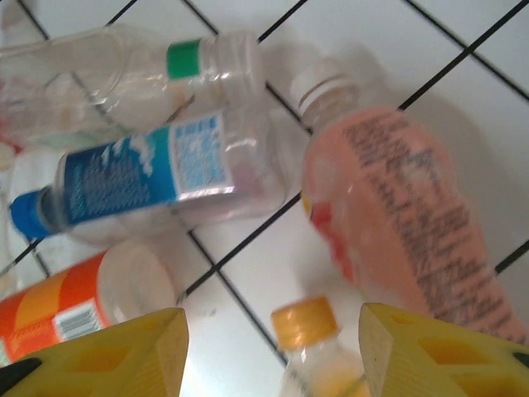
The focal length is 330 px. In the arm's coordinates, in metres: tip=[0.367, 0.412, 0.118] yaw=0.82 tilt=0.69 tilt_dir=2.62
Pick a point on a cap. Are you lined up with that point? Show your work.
Cap: at (303, 322)
Going straight down, the gripper lands at: (294, 302)
Gap right in the picture: about 0.004 m
Gap up in the picture: about -0.009 m
Picture right, in the arm's axes = (cos(yaw), sin(yaw)) = (cos(0.82), sin(0.82)) = (0.682, 0.731)
Picture up, in the arm's axes = (-sin(yaw), cos(yaw)) = (-0.731, 0.682)
Move = gap right * picture right + gap up * picture up = 0.004 * (0.682, 0.731) + (-0.009) * (-0.731, 0.682) = (0.009, -0.003) m
New position = tip + move = (0.367, 0.412) + (0.009, -0.003) = (0.376, 0.409) m
Distance to move = sqrt(0.009^2 + (-0.003)^2) = 0.009 m
Lined up (within 0.02 m)? 0.009 < 0.02, so yes
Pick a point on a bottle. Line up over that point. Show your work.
Bottle: at (383, 198)
Going straight down, the gripper lands at: (294, 302)
Gap right in the picture: about 0.038 m
Gap up in the picture: about 0.041 m
Picture right, in the arm's axes = (cos(yaw), sin(yaw)) = (cos(0.82), sin(0.82)) = (0.682, 0.731)
Picture up, in the arm's axes = (-sin(yaw), cos(yaw)) = (-0.731, 0.682)
Move = gap right * picture right + gap up * picture up = 0.038 * (0.682, 0.731) + 0.041 * (-0.731, 0.682) = (-0.004, 0.056) m
New position = tip + move = (0.367, 0.412) + (-0.004, 0.056) = (0.363, 0.468) m
Distance to move = sqrt((-0.004)^2 + 0.056^2) = 0.056 m
Lined up to begin with (within 0.02 m)? 0.056 >= 0.02, so no
